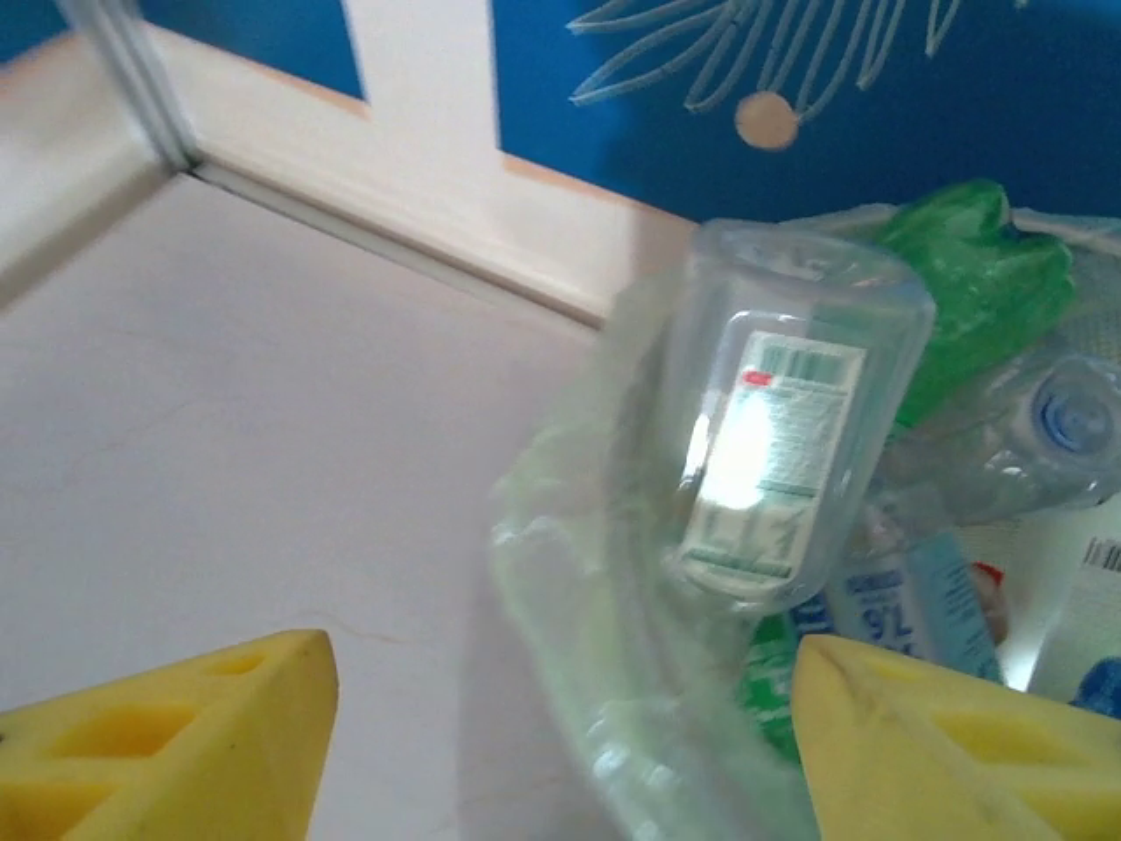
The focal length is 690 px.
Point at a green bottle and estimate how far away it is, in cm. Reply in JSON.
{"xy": [999, 279], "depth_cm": 21.2}
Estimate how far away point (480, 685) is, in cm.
43.2
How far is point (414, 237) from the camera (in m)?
0.642
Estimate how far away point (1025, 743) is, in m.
0.069
